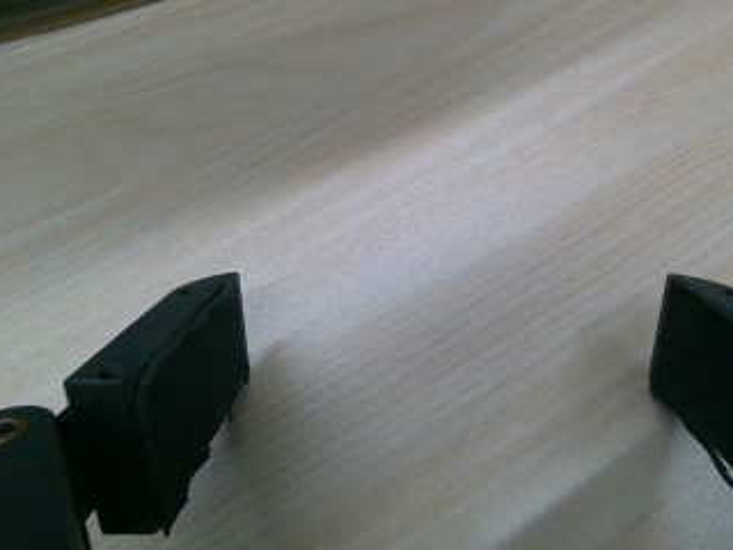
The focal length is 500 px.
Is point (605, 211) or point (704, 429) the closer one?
point (704, 429)

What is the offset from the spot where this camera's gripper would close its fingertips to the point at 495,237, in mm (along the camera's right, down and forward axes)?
(12, -16, 3)

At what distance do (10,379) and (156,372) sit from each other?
6.6 cm

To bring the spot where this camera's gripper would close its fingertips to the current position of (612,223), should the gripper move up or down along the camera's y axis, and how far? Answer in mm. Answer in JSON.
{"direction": "up", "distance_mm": 20}

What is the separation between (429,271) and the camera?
113 millimetres

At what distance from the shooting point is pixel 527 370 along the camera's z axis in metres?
0.100

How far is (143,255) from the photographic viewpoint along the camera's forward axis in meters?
0.122

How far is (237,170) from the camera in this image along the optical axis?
13.1cm

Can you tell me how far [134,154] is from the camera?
0.449 feet

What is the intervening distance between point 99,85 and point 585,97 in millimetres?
140

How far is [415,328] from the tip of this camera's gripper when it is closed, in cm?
1.1

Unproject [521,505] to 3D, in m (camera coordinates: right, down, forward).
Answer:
(0.028, 0.042, 0.089)

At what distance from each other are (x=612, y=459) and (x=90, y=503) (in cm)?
8.5

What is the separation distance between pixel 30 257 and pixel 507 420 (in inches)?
4.56

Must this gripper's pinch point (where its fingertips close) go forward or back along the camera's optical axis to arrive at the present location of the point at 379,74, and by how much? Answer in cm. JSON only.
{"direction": "forward", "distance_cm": 3.2}

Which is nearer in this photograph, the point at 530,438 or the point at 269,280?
the point at 530,438

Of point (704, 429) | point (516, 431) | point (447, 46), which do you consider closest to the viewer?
point (704, 429)

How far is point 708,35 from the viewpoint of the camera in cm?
14.1

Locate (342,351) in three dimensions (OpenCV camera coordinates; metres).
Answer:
(-0.005, 0.016, 0.106)

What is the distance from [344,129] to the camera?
135 mm

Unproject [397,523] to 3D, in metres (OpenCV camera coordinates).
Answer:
(0.006, 0.045, 0.090)

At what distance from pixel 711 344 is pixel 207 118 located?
0.131m

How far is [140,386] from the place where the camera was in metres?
0.063

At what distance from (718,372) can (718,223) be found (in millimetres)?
58

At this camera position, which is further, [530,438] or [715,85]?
[715,85]

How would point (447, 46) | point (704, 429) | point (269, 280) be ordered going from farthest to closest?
point (447, 46) > point (269, 280) > point (704, 429)

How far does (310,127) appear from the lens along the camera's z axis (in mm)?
137
